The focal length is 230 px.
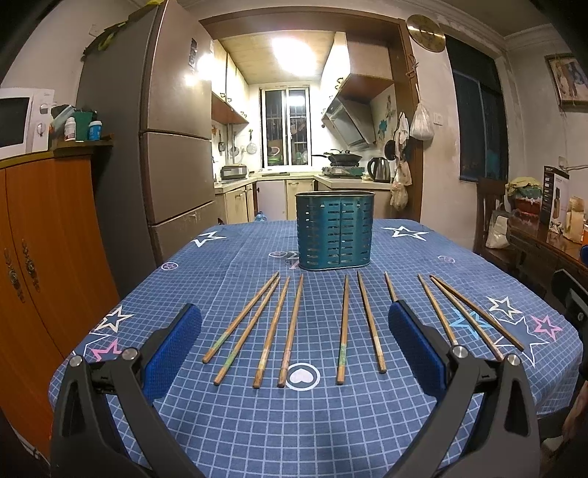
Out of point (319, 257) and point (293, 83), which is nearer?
point (319, 257)

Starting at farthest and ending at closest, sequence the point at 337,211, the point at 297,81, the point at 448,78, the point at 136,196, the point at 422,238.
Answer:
the point at 297,81, the point at 448,78, the point at 136,196, the point at 422,238, the point at 337,211

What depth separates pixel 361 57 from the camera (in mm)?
1246

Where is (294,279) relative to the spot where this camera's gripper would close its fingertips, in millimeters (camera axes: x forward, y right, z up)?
(265, 0, -29)

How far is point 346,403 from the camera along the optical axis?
0.521 ft

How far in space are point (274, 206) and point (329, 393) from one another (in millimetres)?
2994

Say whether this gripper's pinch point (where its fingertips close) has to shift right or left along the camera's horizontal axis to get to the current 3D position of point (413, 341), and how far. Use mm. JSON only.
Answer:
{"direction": "right", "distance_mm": 52}

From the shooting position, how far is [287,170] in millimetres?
3417

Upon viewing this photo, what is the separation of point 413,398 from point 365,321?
0.131 m

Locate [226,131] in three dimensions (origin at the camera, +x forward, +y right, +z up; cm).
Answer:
(302.3, -104.4, 169.4)

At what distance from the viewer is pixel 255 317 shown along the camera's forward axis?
28.5cm

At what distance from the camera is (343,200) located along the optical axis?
1.266 ft

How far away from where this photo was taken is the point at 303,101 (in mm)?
3103

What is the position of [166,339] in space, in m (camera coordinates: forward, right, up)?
(0.079, -0.056, -0.042)

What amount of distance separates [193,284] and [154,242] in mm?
493

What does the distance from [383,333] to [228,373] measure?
0.184 metres

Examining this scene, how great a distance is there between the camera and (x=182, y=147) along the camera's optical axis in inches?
32.45

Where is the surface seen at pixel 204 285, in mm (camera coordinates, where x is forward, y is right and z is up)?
(377, -163, -76)

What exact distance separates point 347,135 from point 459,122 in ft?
4.771

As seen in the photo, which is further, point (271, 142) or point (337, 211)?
point (271, 142)

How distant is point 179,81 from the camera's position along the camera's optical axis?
68.9cm

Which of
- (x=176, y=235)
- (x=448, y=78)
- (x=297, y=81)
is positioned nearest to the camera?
(x=176, y=235)

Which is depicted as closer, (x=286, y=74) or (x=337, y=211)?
(x=337, y=211)

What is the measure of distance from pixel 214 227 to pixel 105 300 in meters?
0.564

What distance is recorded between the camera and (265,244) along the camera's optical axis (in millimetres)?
577

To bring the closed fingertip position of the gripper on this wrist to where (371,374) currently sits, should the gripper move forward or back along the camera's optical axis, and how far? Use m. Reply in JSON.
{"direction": "forward", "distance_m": 0.057}

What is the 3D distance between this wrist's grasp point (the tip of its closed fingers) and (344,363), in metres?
0.124
